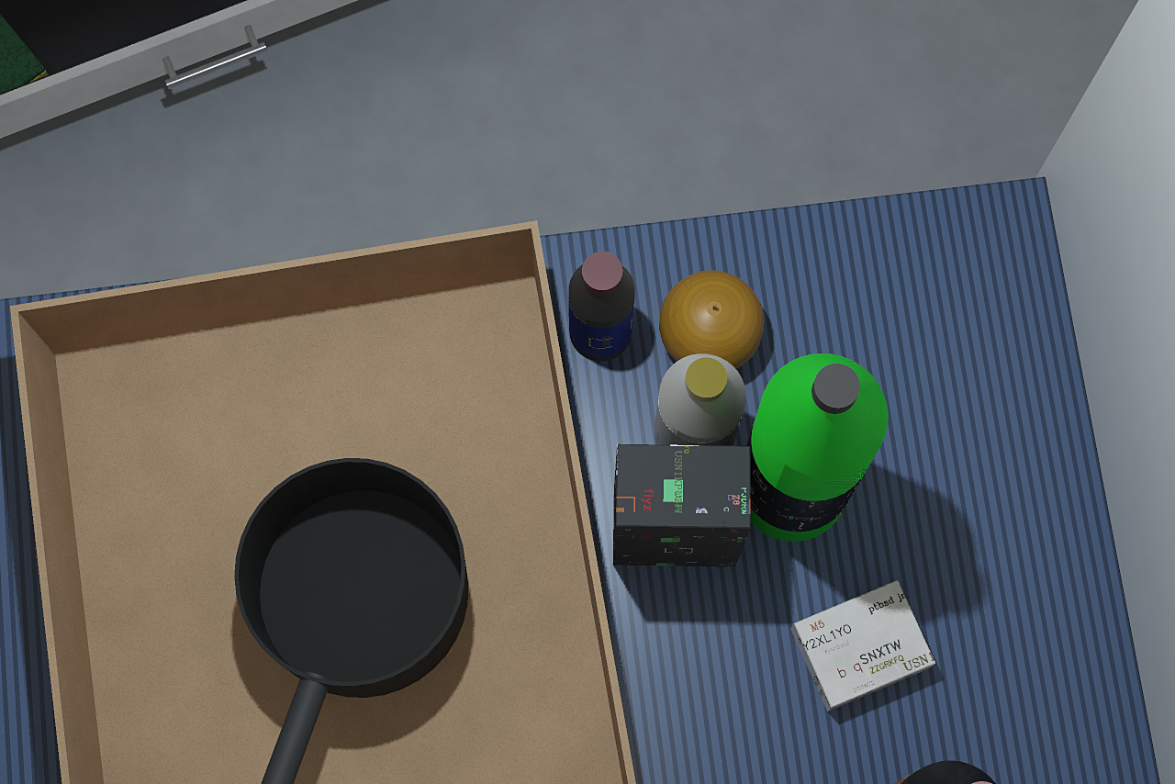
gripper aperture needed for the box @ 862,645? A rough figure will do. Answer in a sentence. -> Width-wise, the box @ 862,645 comes in at 0.1 m.
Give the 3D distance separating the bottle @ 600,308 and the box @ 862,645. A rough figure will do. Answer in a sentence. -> The vector from the bottle @ 600,308 to the box @ 862,645 has a length of 0.3 m.
